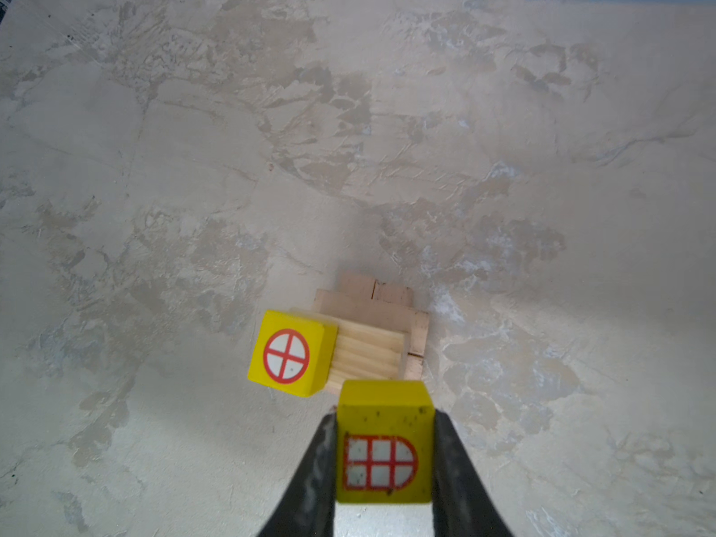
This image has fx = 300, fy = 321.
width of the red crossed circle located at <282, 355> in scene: 0.02 m
